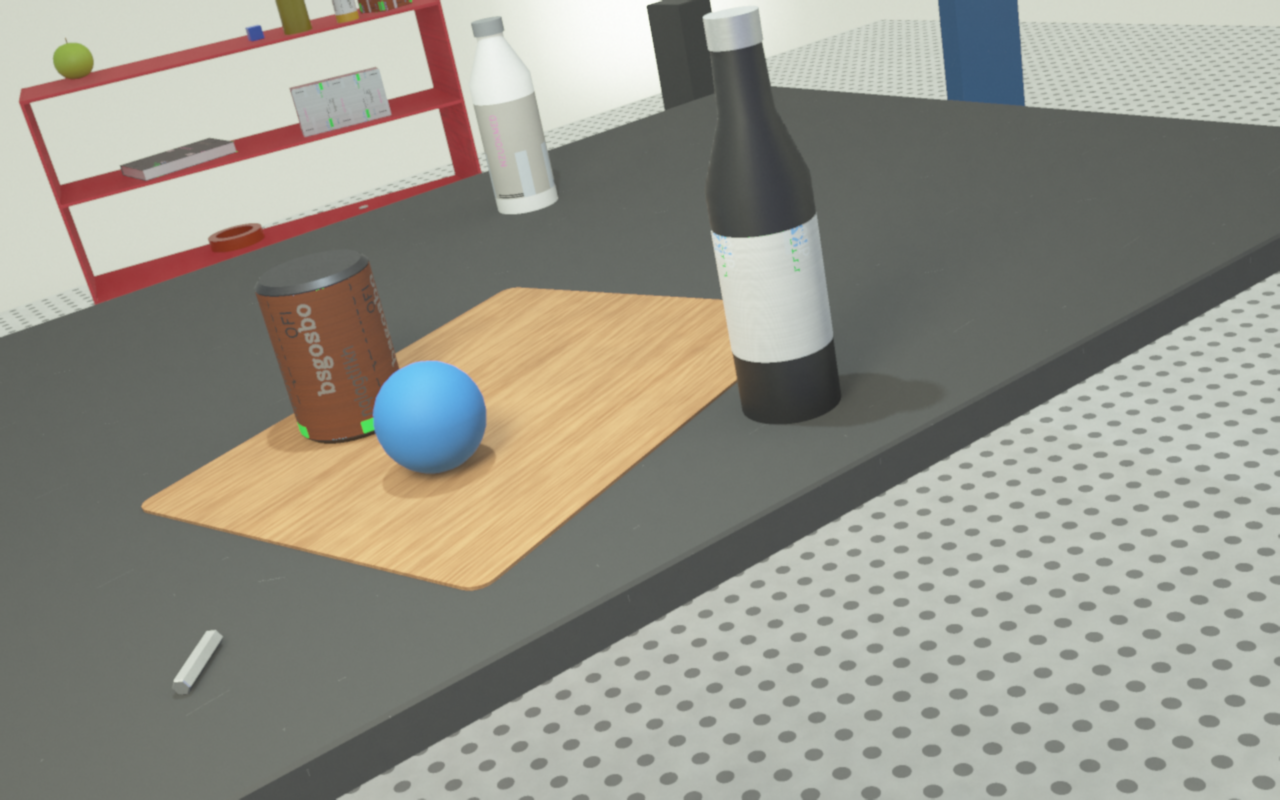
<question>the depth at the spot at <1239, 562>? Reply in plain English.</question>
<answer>Roughly 2071mm.</answer>
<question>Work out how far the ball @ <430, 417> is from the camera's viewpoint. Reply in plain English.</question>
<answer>It's roughly 761mm from the lens.</answer>
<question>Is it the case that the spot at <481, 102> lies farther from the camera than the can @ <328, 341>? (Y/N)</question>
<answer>Y.</answer>
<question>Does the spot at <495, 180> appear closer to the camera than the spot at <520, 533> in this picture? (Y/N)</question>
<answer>N.</answer>
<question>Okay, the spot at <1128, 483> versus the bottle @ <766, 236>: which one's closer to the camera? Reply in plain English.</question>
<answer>Looks like the bottle @ <766, 236>.</answer>
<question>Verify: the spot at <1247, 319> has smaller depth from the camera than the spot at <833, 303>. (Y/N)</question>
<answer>N.</answer>
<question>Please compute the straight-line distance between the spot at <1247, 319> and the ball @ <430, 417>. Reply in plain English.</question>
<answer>About 2528mm apart.</answer>
